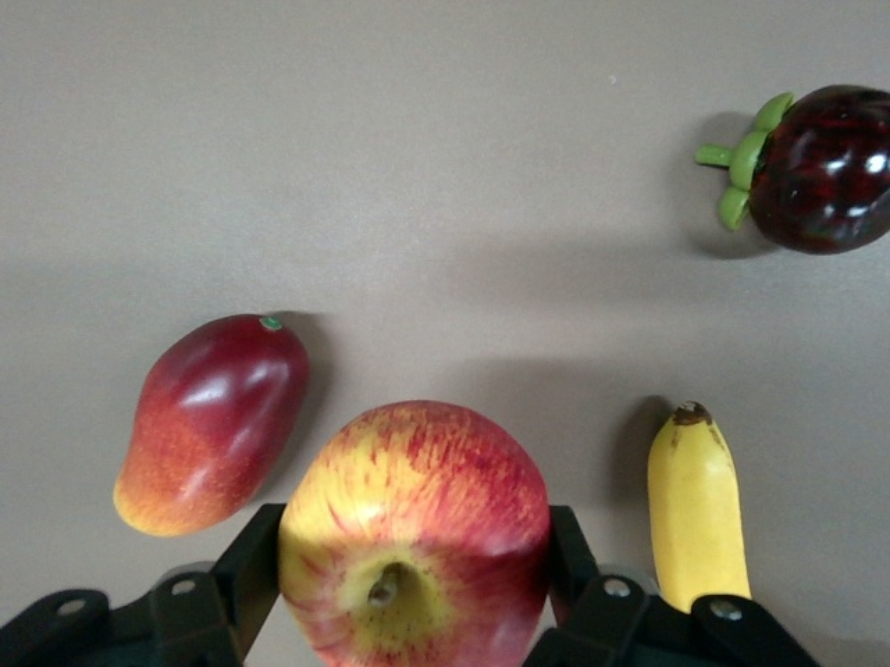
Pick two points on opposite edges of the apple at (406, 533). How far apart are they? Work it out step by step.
Real size ≈ 6.5 cm
Opposite edges: (280, 533), (548, 533)
Size in the image = 548 − 280 = 268 px
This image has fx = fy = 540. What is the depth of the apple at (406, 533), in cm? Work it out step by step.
Distance = focal length × real size ÷ size in the image = 540 × 6.5 ÷ 268 = 13.1 cm
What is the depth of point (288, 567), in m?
0.130
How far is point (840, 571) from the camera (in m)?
0.261
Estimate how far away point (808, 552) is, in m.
0.261
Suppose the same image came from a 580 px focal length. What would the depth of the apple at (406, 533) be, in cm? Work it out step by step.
Distance = focal length × real size ÷ size in the image = 580 × 6.5 ÷ 268 = 14.1 cm
